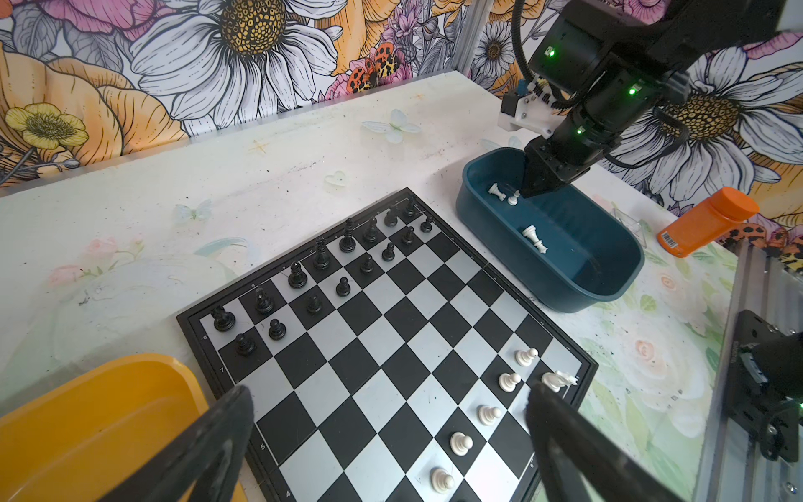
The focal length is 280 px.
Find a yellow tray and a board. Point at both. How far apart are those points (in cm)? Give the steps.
Yellow tray: at (87, 413), depth ≈ 20.7 cm
Board: at (369, 347), depth ≈ 28.6 cm
Gap in the image plane ≈ 20.2 cm
Depth gap = 28.6 − 20.7 = 7.9 cm
Total distance = √(gap in the image plane² + depth gap²) = √(20.2² + 7.9²) = 21.7 cm
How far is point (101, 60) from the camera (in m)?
0.34
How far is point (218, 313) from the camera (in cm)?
26.9
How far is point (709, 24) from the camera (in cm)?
21.8
